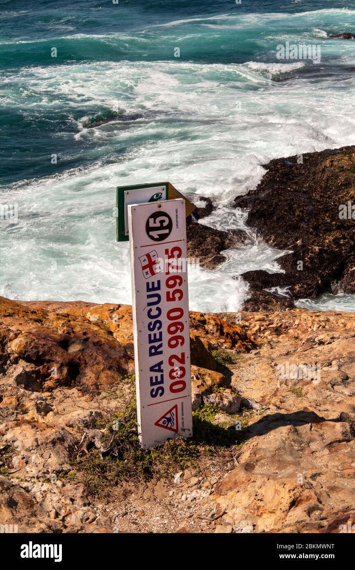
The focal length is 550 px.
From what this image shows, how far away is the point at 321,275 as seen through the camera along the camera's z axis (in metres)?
12.3

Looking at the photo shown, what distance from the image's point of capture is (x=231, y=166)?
17141mm

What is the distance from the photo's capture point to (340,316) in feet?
31.9

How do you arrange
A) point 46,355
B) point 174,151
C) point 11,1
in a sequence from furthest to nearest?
point 11,1 > point 174,151 > point 46,355

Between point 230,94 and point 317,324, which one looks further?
point 230,94

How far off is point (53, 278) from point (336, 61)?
23684mm

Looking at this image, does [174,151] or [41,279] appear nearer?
[41,279]

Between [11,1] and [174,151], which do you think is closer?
[174,151]

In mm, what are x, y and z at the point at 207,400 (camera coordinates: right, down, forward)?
(340, 1301, 6184)

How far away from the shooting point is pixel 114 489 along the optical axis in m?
5.01

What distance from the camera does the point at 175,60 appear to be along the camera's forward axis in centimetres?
3150

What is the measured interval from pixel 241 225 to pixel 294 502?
10488mm

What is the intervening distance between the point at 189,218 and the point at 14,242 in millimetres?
4557

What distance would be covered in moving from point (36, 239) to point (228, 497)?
10725mm

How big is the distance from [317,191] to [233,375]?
886 cm

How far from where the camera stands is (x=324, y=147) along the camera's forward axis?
59.7 ft

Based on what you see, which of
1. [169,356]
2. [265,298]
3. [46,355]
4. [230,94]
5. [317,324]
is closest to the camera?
[169,356]

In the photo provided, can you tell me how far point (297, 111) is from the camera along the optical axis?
21.6 metres

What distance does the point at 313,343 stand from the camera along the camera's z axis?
27.1 feet

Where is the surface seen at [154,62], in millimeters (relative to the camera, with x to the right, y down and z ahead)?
(-1316, -12658, 31156)

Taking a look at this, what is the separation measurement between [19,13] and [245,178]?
36616 mm

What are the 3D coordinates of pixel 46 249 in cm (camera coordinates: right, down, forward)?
(-329, -88, 1373)

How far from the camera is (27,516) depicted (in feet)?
14.5
